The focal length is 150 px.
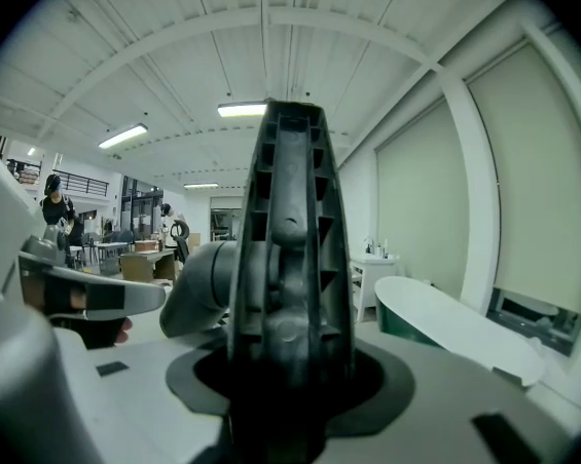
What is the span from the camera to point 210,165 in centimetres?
379.2

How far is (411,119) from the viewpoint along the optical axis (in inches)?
58.21

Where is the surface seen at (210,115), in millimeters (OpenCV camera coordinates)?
(-1255, -1865, 2008)

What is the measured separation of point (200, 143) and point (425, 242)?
3.78 m

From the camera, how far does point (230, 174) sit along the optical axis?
13.951 ft

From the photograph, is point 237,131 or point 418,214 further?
point 237,131

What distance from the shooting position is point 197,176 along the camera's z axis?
4.11m

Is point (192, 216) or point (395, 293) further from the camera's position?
point (192, 216)

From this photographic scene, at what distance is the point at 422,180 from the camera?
147.0 centimetres

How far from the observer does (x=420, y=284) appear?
113.5cm

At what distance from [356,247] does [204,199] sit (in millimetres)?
4603

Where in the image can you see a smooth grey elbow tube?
[201, 282]

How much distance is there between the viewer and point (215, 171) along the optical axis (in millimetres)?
4190

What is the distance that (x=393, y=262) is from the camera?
1605mm

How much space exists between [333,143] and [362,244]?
74.97 inches

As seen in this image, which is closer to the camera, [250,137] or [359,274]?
[359,274]

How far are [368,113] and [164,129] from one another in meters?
3.44

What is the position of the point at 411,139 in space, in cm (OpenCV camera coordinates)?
(155.4, -123.4, 156.1)
